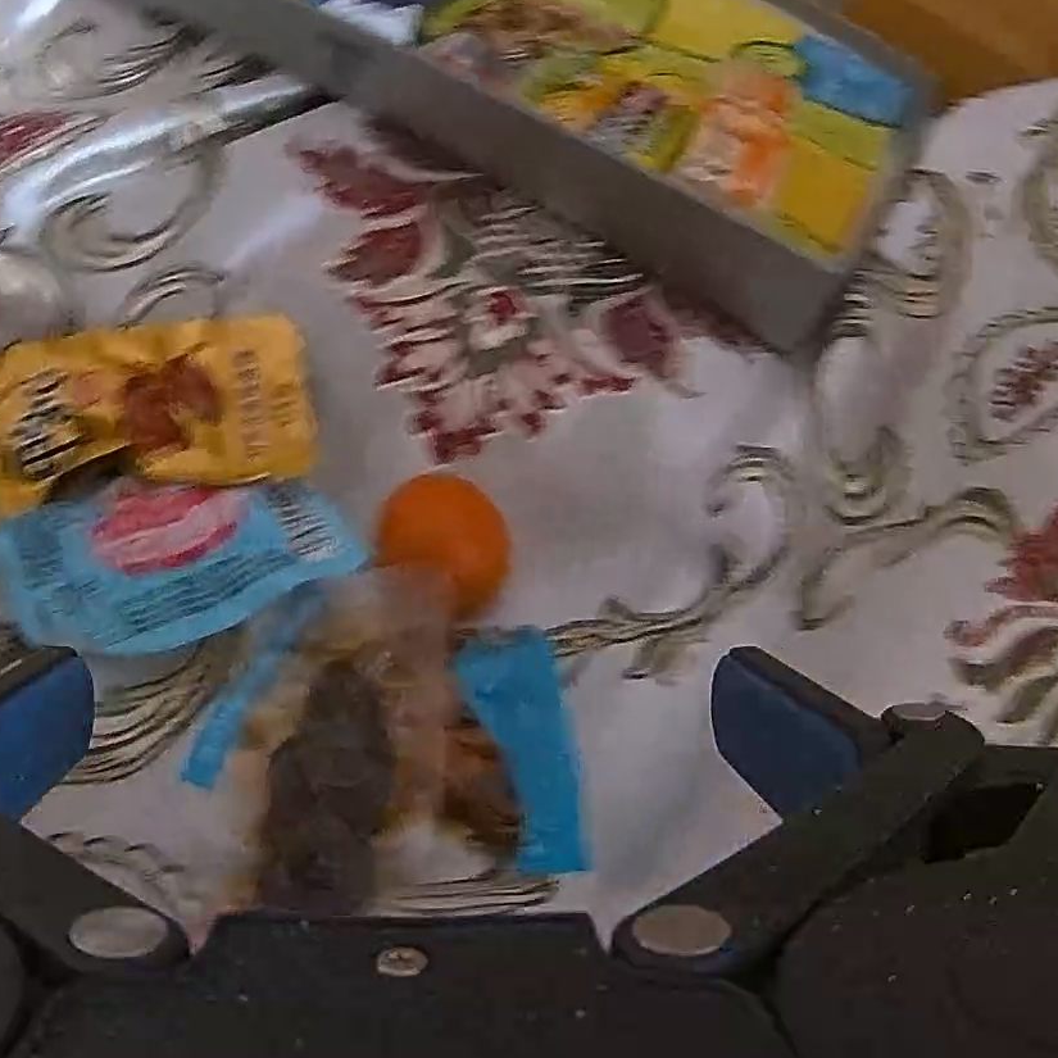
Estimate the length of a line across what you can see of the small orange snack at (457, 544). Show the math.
True size ≈ 3.8 cm
Endpoints: (387, 499), (506, 576)
Apparent size = sqrt((506 - 387)^2 + (576 - 499)^2) = 142 px
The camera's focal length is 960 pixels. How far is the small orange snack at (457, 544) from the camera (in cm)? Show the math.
Depth = focal length * true size / apparent size = 960 * 3.8 / 142 = 25.7 cm
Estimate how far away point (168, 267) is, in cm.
28.8
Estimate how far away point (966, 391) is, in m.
0.280
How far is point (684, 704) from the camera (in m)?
0.231
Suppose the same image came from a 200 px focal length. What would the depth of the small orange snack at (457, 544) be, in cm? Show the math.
Depth = focal length * true size / apparent size = 200 * 3.8 / 142 = 5.4 cm
